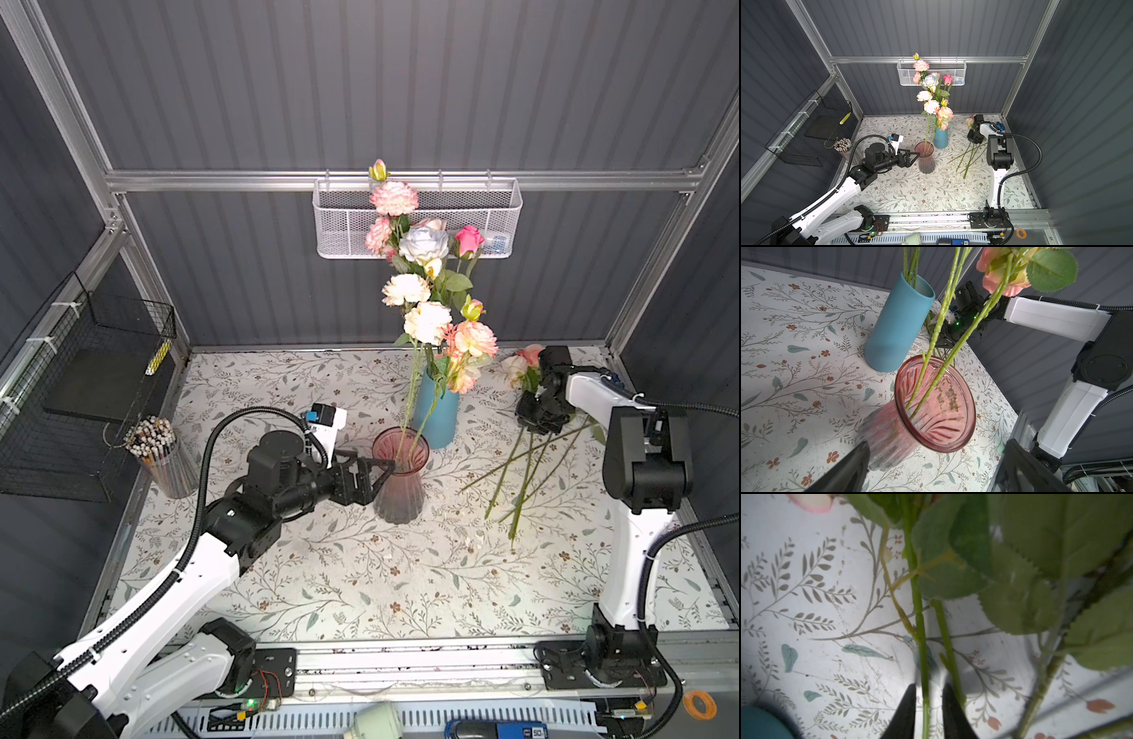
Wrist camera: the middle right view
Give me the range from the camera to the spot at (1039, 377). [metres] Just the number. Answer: 0.610
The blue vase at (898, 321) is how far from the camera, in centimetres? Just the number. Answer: 25.8
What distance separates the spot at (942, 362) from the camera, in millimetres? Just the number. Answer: 178
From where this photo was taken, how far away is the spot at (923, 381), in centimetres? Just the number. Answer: 17.3
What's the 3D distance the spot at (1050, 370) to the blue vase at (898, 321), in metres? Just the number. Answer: 0.646
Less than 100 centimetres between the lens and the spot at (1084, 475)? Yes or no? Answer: Yes.
